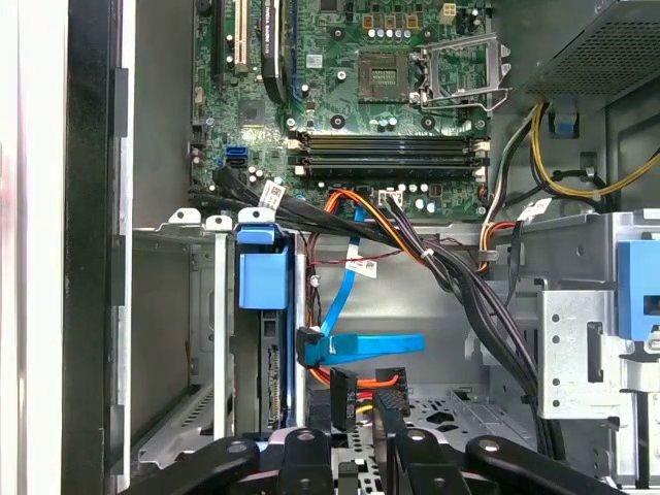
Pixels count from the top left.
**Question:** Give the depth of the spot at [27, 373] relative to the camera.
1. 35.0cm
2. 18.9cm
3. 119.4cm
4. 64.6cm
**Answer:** 1

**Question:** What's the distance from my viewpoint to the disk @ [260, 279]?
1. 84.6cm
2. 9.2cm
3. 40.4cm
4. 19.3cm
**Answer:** 4

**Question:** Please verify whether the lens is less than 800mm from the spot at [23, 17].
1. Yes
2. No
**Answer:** 1

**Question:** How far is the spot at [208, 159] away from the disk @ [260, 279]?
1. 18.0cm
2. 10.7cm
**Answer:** 1

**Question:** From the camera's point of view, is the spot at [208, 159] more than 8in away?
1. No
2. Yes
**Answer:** 2

